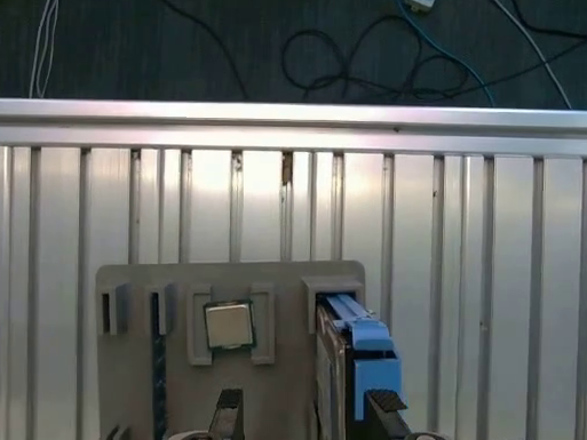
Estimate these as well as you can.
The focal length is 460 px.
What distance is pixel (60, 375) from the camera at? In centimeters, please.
Its depth is about 34.5 centimeters.

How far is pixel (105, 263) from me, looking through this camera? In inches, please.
13.8 inches from the camera.

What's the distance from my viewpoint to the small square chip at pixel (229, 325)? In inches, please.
The small square chip at pixel (229, 325) sits about 13.1 inches away.

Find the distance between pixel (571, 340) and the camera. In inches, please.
14.3 inches from the camera.

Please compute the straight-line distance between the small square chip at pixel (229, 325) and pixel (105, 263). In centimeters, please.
Estimated: 11.1 centimeters.

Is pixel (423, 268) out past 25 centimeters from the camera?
Yes.

